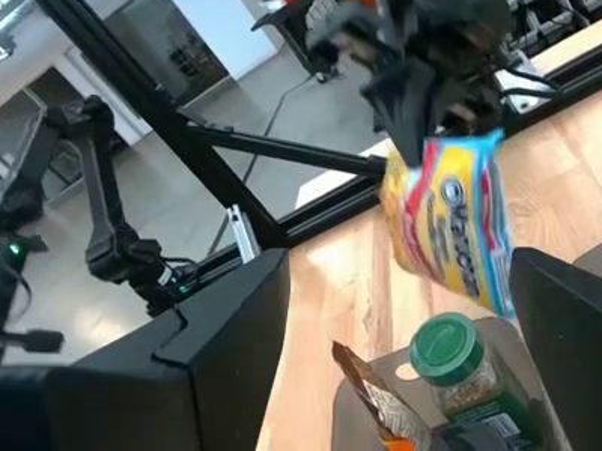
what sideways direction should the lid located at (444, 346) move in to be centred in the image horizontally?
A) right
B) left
B)
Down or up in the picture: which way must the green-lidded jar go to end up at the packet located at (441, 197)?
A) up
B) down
A)
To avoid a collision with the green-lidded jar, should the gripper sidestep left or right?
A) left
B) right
A)
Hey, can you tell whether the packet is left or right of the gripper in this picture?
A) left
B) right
B)
